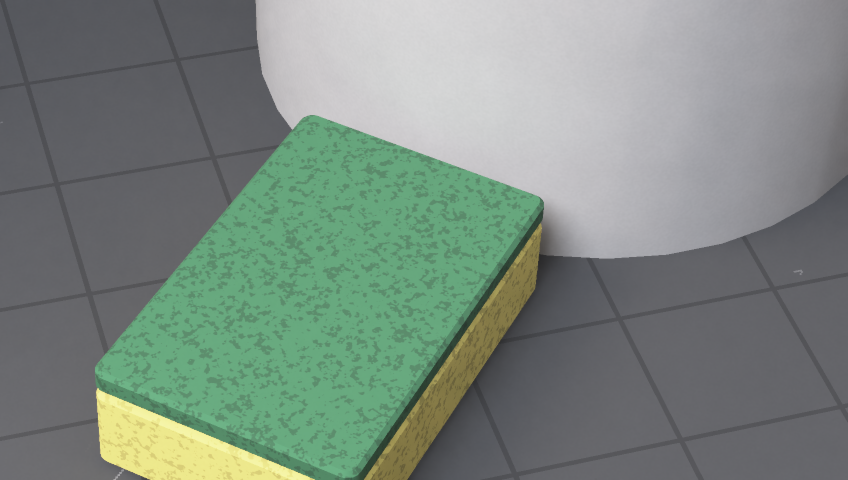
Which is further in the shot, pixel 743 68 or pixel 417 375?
pixel 743 68

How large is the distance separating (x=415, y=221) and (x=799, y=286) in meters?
0.10

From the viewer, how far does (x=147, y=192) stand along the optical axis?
59.0 cm

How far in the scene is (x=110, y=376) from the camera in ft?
1.66

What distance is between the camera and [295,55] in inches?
23.19

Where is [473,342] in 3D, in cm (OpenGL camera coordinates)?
(1.1, -2.2, -53.6)

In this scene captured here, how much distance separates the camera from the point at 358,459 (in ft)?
1.62

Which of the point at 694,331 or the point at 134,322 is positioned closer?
the point at 134,322

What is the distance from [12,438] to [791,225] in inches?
7.63

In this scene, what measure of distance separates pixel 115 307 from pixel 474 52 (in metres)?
0.10

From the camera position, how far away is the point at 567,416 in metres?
0.54

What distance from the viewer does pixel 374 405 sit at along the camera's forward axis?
19.85 inches

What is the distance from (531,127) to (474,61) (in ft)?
0.07

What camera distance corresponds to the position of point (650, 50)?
0.54 metres

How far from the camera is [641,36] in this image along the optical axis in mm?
532

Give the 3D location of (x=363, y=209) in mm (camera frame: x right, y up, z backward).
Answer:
(-14, 7, -547)

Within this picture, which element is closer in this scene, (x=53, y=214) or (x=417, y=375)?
(x=417, y=375)
